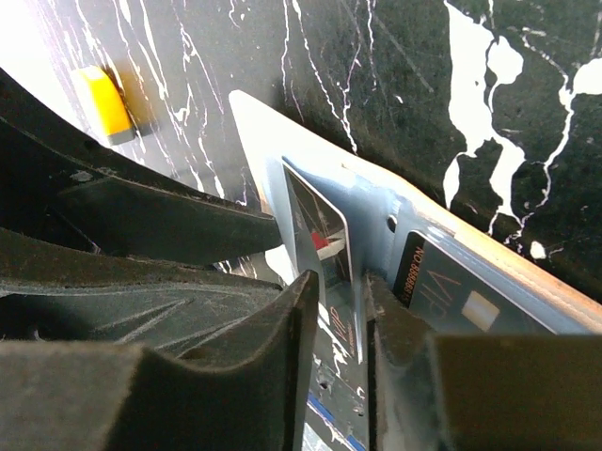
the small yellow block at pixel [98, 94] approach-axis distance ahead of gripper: 18.9 centimetres
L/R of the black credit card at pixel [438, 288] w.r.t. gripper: Right
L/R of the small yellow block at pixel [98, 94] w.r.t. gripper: Left
